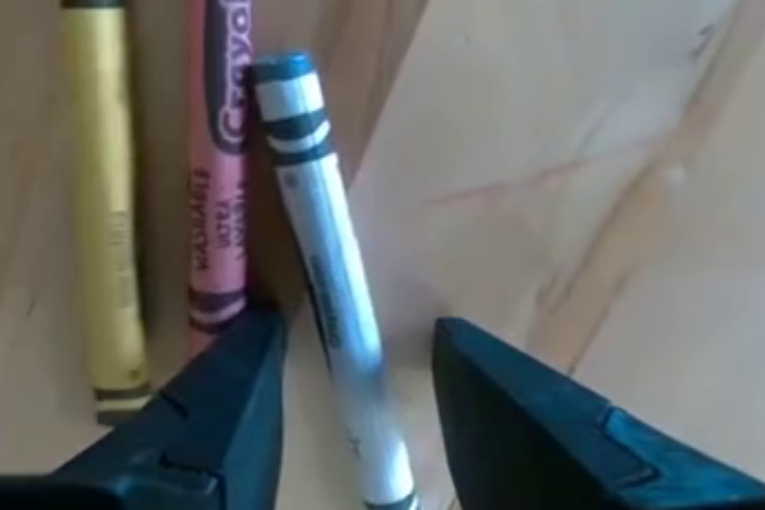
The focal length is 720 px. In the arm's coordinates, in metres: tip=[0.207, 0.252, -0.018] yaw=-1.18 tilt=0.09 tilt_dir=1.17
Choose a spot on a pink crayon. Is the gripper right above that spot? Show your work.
Pink crayon: at (220, 85)
Going straight down, the gripper lands at: (376, 342)
Error right in the picture ≈ -0.020 m
Error up in the picture ≈ 0.040 m
Picture right, in the arm's axes = (cos(yaw), sin(yaw)) = (cos(-1.18), sin(-1.18)) = (0.381, -0.925)
Picture up, in the arm's axes = (-sin(yaw), cos(yaw)) = (0.925, 0.381)
Move = error right × picture right + error up × picture up = -0.020 × (0.381, -0.925) + 0.040 × (0.925, 0.381) = (0.029, 0.034) m
New position = tip + move = (0.207, 0.252) + (0.029, 0.034) = (0.236, 0.286) m
Distance to move = √(0.029² + 0.034²) = 0.045 m
Lined up (within 0.02 m)? 0.045 ≥ 0.02, so no
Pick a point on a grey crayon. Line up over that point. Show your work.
Grey crayon: at (333, 296)
Going straight down, the gripper lands at: (376, 342)
Error right in the picture ≈ -0.006 m
Error up in the picture ≈ 0.013 m
Picture right, in the arm's axes = (cos(yaw), sin(yaw)) = (cos(-1.18), sin(-1.18)) = (0.381, -0.925)
Picture up, in the arm's axes = (-sin(yaw), cos(yaw)) = (0.925, 0.381)
Move = error right × picture right + error up × picture up = -0.006 × (0.381, -0.925) + 0.013 × (0.925, 0.381) = (0.010, 0.011) m
New position = tip + move = (0.207, 0.252) + (0.010, 0.011) = (0.217, 0.263) m
Distance to move = √(0.010² + 0.011²) = 0.015 m
Lined up before the move (within 0.02 m)? 0.015 < 0.02, so yes
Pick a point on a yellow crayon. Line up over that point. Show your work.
Yellow crayon: at (98, 131)
Going straight down, the gripper lands at: (376, 342)
Error right in the picture ≈ -0.034 m
Error up in the picture ≈ 0.035 m
Picture right, in the arm's axes = (cos(yaw), sin(yaw)) = (cos(-1.18), sin(-1.18)) = (0.381, -0.925)
Picture up, in the arm's axes = (-sin(yaw), cos(yaw)) = (0.925, 0.381)
Move = error right × picture right + error up × picture up = -0.034 × (0.381, -0.925) + 0.035 × (0.925, 0.381) = (0.019, 0.045) m
New position = tip + move = (0.207, 0.252) + (0.019, 0.045) = (0.226, 0.297) m
Distance to move = √(0.019² + 0.045²) = 0.049 m
Lined up before the move (within 0.02 m)? 0.049 ≥ 0.02, so no
